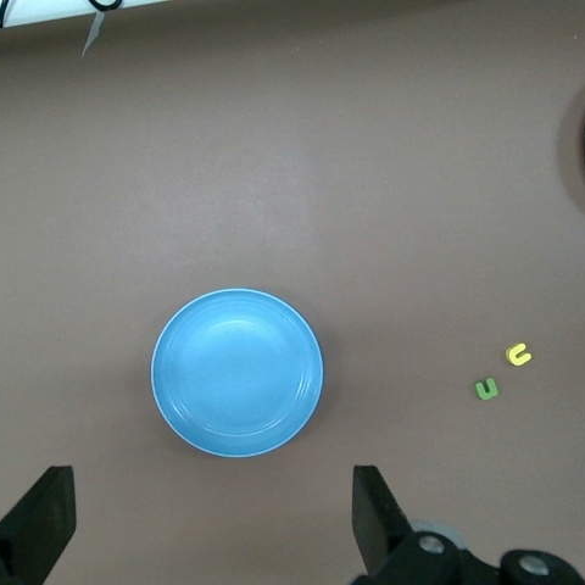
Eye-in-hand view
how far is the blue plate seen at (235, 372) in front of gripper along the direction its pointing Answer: approx. 396 mm
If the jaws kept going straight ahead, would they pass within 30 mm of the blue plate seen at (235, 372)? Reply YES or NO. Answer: NO
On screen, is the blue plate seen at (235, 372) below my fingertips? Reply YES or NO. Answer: NO
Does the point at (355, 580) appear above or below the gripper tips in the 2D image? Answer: below
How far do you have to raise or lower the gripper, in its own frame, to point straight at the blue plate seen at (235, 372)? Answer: down: 61 mm
